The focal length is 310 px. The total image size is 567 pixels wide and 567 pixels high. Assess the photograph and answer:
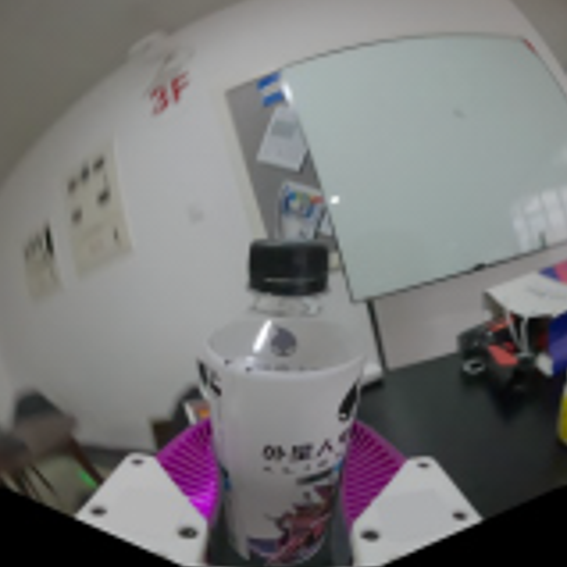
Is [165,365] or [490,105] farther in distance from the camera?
[165,365]

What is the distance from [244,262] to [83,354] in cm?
141.8

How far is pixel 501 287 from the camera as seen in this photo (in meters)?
0.59

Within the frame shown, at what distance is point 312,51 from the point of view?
1227 millimetres

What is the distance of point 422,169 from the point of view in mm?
850

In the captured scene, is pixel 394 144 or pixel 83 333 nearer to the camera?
pixel 394 144

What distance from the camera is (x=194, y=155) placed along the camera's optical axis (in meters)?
1.44

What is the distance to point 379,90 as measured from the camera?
876mm

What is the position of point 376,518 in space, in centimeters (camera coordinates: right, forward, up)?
(2.7, 6.7, -6.7)

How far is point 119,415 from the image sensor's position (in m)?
1.84

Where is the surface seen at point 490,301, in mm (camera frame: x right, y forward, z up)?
(461, 583, -35)

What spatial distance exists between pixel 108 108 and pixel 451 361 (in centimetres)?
216.7

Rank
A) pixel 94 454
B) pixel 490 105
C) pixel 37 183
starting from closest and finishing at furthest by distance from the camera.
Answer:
pixel 490 105
pixel 37 183
pixel 94 454

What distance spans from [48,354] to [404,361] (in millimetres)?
2601

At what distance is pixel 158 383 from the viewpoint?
5.534ft

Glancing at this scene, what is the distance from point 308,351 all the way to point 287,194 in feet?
4.32

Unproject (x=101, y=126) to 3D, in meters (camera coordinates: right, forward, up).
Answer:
(-1.154, 1.546, 1.015)

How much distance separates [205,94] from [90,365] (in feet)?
6.16

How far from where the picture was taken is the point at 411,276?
2.851ft

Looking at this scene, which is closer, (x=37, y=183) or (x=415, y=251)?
(x=415, y=251)

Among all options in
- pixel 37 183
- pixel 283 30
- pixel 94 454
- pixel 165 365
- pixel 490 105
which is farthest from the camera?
pixel 94 454

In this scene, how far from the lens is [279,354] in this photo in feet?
0.30

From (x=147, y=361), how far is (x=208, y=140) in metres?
1.28
